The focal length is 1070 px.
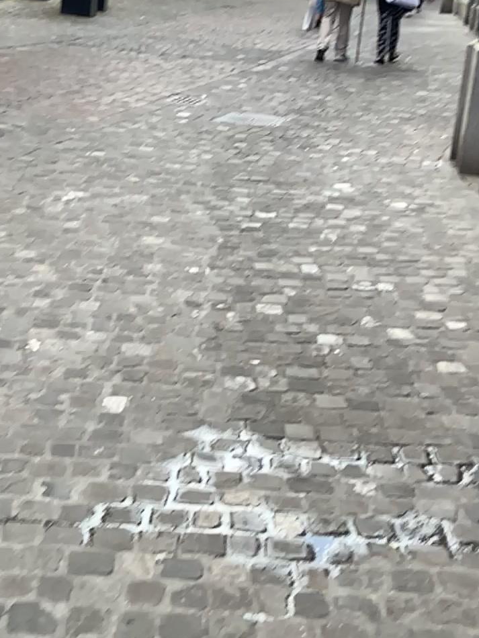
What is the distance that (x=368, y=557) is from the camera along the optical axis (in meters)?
2.52

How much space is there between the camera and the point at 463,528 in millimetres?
2682

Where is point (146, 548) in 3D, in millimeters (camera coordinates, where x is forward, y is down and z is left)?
(2468, 513, 210)

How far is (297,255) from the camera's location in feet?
15.2

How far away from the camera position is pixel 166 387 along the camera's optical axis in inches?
131

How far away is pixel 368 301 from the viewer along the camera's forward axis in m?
4.25

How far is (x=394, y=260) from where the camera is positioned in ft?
15.4

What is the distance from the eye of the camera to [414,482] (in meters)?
2.88

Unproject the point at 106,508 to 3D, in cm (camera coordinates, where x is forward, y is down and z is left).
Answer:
(262, 45, 32)

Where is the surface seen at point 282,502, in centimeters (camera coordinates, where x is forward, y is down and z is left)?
(272, 45, -10)

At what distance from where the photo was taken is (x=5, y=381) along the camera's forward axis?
328cm

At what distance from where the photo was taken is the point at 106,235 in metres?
4.69
